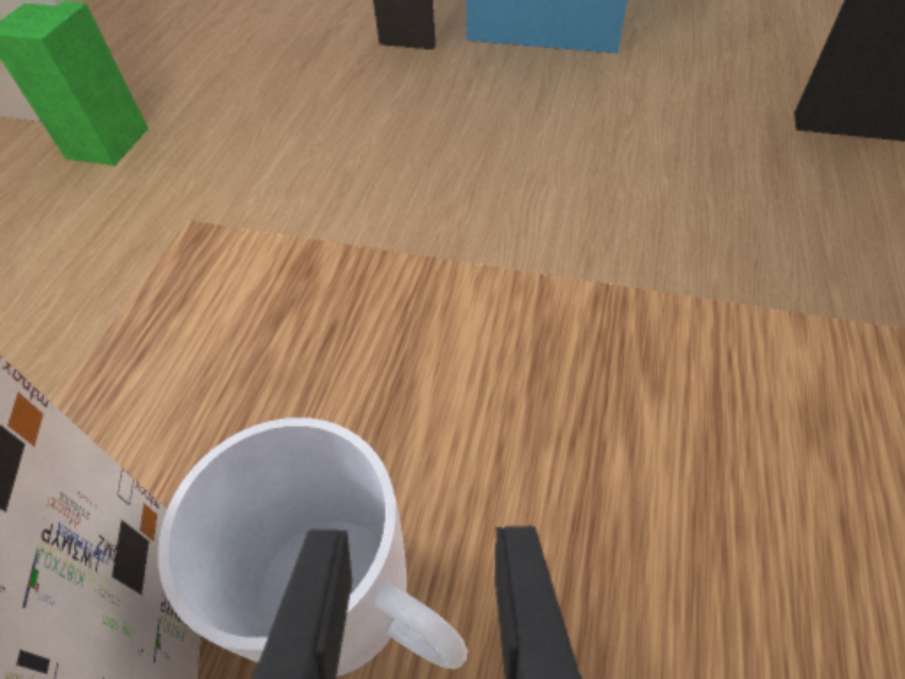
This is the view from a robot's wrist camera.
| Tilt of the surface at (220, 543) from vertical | 3° |
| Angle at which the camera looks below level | 53° |
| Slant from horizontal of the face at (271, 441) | 89° |
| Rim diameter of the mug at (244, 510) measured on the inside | 85 mm |
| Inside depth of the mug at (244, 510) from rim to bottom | 100 mm |
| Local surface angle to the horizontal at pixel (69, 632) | 90° |
